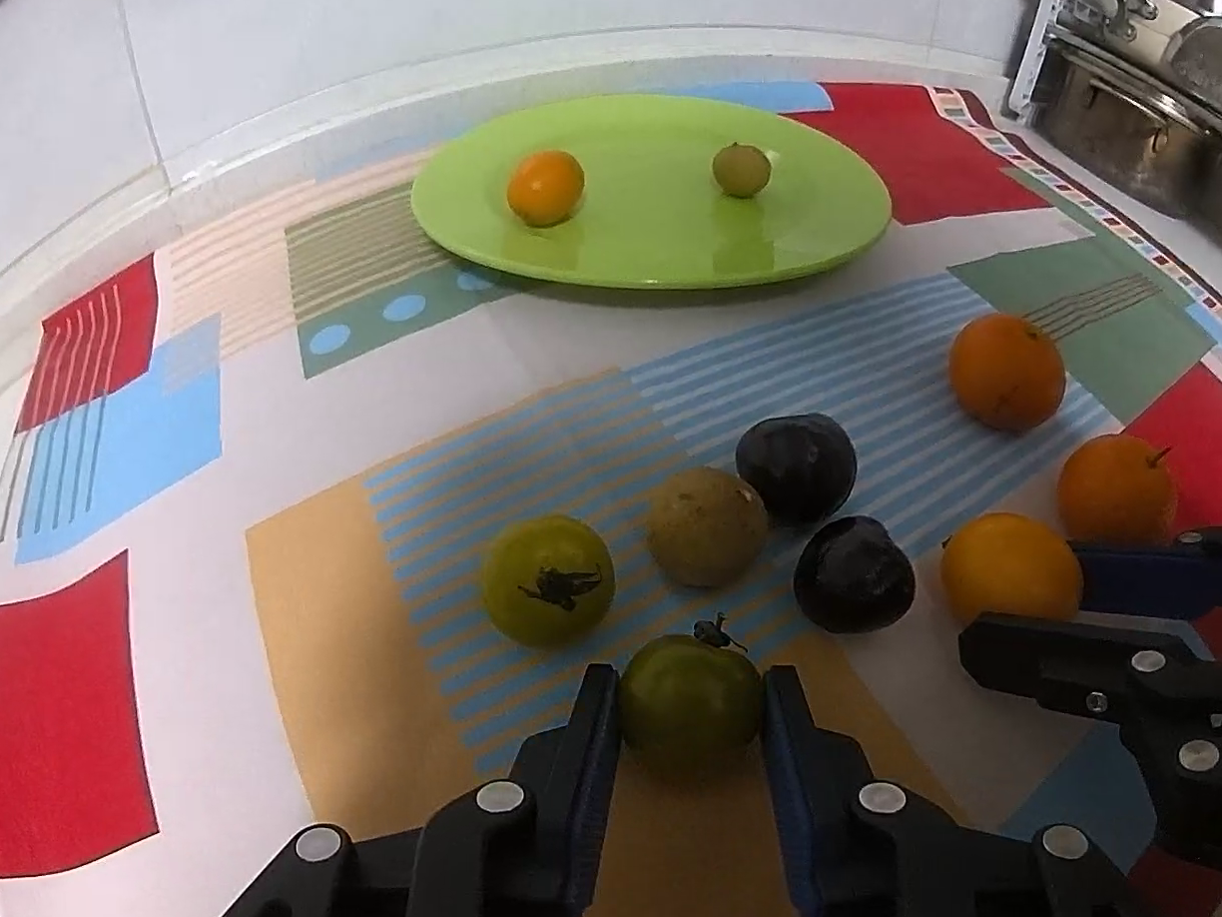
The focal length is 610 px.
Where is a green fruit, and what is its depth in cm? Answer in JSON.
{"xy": [549, 567], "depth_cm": 12.0}
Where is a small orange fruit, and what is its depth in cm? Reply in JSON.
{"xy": [1004, 365], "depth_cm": 16.8}
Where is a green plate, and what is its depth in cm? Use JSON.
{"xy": [655, 221], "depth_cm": 23.7}
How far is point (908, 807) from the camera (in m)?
0.073
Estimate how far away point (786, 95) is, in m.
0.345
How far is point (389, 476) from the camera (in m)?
0.159
